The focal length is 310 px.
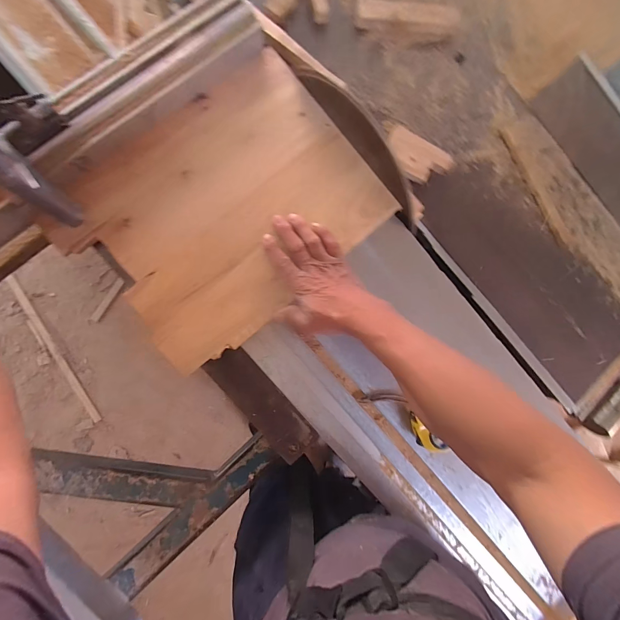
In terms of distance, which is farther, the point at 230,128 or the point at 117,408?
the point at 117,408

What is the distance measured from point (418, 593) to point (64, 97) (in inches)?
25.48

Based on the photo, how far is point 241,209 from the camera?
0.43 metres

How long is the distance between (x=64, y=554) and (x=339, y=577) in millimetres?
392

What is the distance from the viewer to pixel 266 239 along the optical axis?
16.70 inches

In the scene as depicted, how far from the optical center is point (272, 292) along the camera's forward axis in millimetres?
427

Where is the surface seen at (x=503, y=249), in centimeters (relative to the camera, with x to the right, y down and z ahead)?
(31.0, -9.7, 50.2)

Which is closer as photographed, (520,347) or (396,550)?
(396,550)

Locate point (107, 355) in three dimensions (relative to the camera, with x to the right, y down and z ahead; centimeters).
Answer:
(-80.0, 17.9, 123.9)

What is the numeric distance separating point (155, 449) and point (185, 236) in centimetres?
113.4

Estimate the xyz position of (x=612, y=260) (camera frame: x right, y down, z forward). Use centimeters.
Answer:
(50.9, -8.3, 52.7)

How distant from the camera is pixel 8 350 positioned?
1187mm

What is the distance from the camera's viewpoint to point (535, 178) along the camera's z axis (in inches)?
20.10

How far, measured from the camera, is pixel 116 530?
124.5 centimetres

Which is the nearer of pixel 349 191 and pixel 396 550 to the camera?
pixel 396 550

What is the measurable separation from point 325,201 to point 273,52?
8.71 inches

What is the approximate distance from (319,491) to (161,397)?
1.00 m

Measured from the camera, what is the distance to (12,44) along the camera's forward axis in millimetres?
480

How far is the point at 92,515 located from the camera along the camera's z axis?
122.2 centimetres

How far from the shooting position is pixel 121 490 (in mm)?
454

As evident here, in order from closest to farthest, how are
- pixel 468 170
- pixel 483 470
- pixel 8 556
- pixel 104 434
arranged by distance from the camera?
pixel 8 556
pixel 483 470
pixel 468 170
pixel 104 434

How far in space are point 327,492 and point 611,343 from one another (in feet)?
1.78

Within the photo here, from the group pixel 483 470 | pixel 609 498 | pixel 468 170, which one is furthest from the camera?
pixel 468 170
